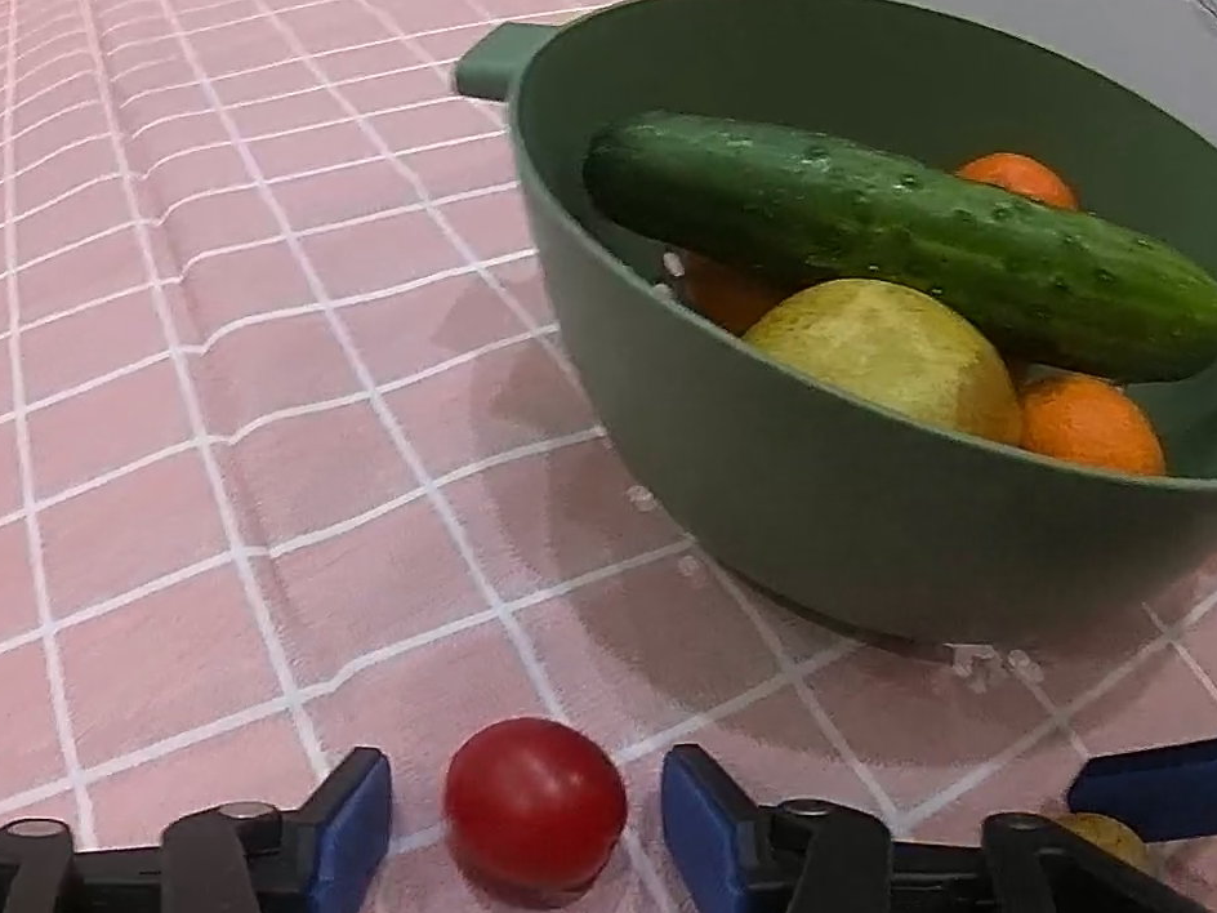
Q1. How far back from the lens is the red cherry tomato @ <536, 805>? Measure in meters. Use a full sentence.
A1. Seen from the camera, the red cherry tomato @ <536, 805> lies at a depth of 0.15m.

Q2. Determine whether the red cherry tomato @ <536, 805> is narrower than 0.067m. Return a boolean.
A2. true

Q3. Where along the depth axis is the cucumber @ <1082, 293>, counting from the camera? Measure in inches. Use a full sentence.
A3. The depth of the cucumber @ <1082, 293> is 7in.

